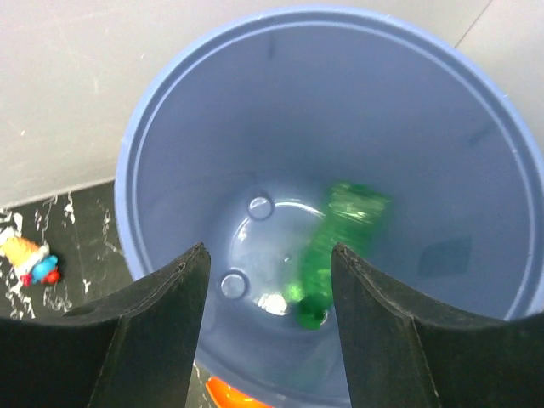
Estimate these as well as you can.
**Question:** The blue bin at (154, 119) is the goal; which way does the translucent green bottle at (347, 219) move relative to the camera: farther or closer?
**Answer:** Closer

**Question:** Which sideways direction is toward the blue bin at (154, 119) for the gripper, left or right?
**Answer:** Left

**Question:** The translucent green bottle at (347, 219) is the destination. Which way should the blue bin at (154, 119) be pushed: left or right?
**Answer:** Right

**Question:** If the robot picked up the translucent green bottle at (347, 219), which way would it have to carry it in the image to reach the blue bin at (154, 119), down or up?
**Answer:** Up

